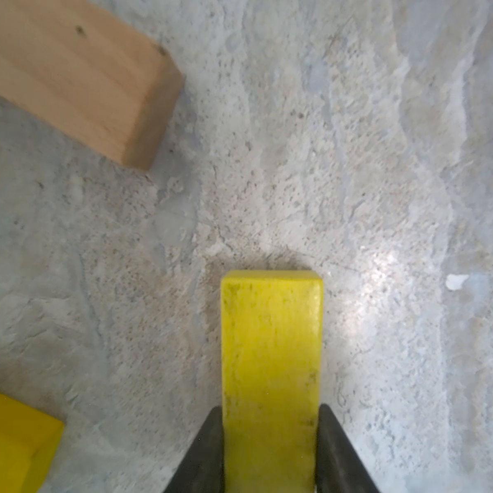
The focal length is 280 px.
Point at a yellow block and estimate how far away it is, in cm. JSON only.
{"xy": [271, 302], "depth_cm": 7.7}
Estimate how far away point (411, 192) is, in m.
0.085
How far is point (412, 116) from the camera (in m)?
0.081
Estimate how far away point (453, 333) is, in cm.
9.4
